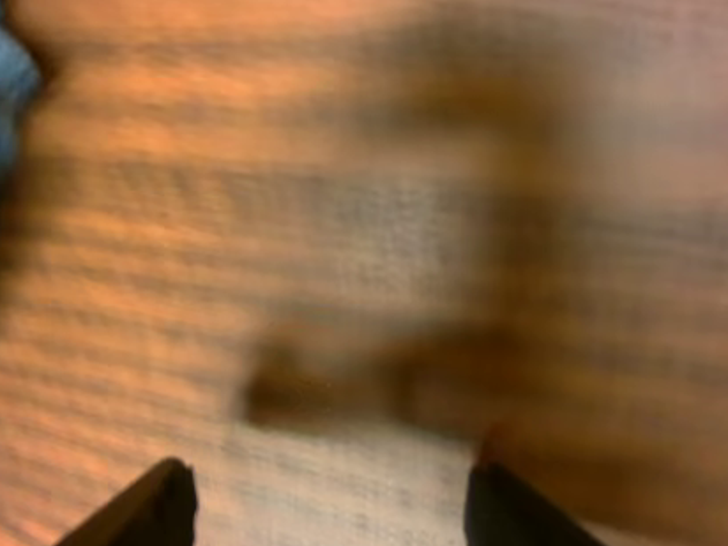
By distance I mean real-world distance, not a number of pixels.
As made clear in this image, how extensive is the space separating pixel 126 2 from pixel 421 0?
52mm

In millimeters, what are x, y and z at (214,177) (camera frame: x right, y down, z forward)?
(-27, -17, 102)

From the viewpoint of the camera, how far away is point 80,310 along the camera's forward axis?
0.370 feet

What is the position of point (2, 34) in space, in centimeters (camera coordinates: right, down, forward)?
(-6.6, -4.4, 10.1)

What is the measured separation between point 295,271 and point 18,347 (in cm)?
6.6

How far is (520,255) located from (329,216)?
0.106 ft

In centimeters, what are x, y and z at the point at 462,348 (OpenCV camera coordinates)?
(1.6, 1.3, 9.9)

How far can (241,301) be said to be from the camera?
105mm

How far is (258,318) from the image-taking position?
105mm

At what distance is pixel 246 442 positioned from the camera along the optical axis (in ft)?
0.362

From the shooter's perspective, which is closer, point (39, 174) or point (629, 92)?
point (629, 92)

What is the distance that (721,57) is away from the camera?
0.084 meters

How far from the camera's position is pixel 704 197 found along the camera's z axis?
8.7 cm

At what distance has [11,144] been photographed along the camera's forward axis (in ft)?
0.359

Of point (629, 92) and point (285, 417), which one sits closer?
point (629, 92)

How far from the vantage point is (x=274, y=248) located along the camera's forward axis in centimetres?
10.2

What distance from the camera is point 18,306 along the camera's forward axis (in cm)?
11.6

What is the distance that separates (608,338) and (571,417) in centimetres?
1.5

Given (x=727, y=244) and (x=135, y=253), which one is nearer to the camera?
(x=727, y=244)

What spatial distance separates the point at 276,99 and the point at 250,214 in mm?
20

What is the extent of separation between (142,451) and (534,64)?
4.05 inches
